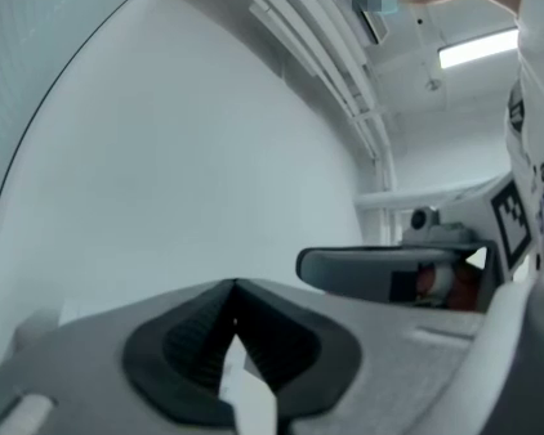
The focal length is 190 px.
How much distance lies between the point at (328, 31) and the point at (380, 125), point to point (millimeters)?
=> 1570mm
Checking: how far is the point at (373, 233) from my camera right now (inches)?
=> 129.2in
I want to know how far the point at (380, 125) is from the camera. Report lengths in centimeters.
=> 237.6cm
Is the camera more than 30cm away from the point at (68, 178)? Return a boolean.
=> true
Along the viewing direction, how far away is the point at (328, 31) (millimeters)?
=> 1169mm
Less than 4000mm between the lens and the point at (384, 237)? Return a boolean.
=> true
